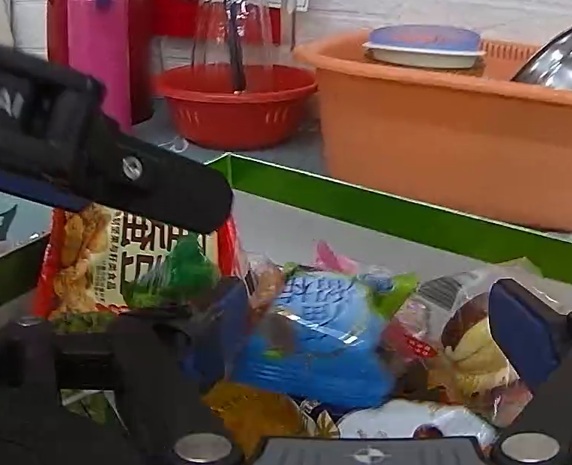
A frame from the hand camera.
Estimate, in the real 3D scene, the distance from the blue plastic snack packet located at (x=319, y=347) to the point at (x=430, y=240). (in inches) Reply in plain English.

The actual distance between the blue plastic snack packet located at (x=319, y=347) and the point at (x=430, y=240) is close to 5.7 in.

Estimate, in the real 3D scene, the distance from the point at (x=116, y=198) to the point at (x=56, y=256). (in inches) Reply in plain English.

The actual distance between the point at (x=116, y=198) and the point at (x=56, y=256) is close to 4.6 in.

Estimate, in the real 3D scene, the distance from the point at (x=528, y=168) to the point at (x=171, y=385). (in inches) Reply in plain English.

The actual distance between the point at (x=528, y=168) and the point at (x=171, y=385) is close to 13.6 in.

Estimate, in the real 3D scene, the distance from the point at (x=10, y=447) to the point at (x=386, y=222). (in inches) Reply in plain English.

The actual distance between the point at (x=10, y=447) and the point at (x=386, y=222) is close to 9.9 in.

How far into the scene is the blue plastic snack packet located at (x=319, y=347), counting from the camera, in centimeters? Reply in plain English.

The z-distance from the camera to the blue plastic snack packet located at (x=319, y=347) is 15.6 cm.

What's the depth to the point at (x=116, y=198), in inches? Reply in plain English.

Relative to the camera, the point at (x=116, y=198) sits at a depth of 5.1 in.

